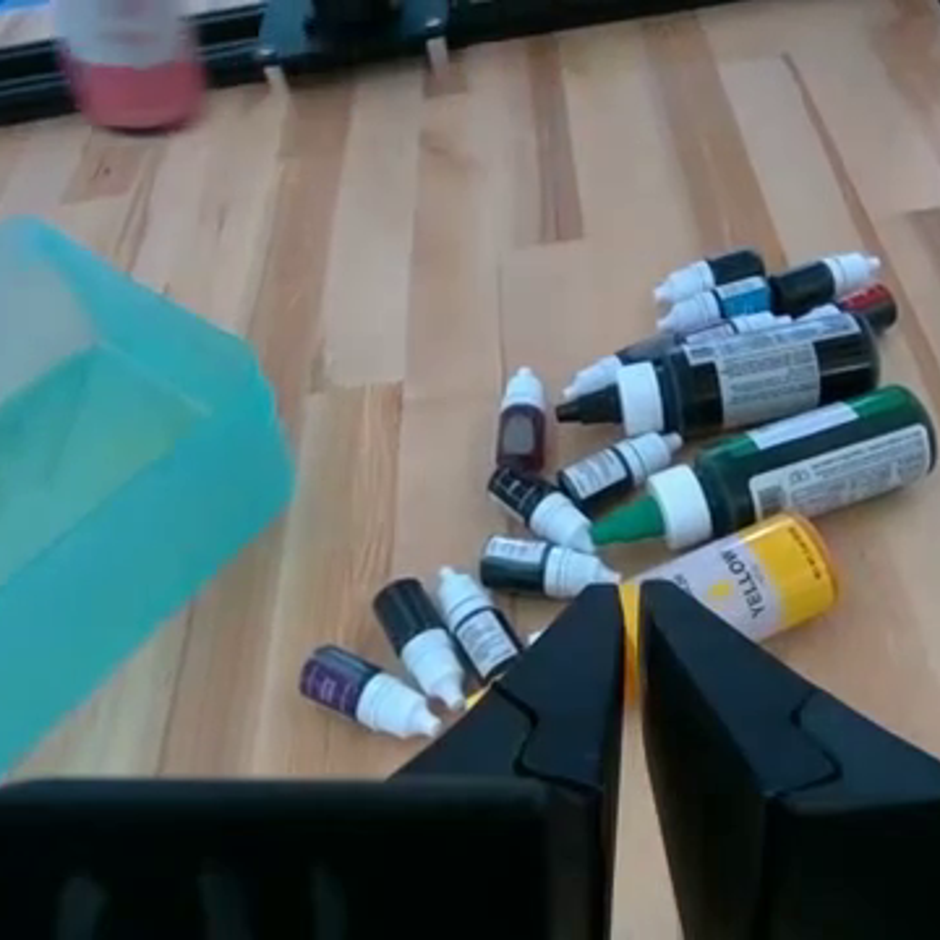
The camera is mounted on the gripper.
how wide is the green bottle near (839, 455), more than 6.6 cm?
No.
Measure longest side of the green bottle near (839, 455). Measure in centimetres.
11.9 cm.
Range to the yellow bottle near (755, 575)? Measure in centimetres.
25.7 cm.
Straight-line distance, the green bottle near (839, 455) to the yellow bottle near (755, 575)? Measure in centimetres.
5.6 cm.
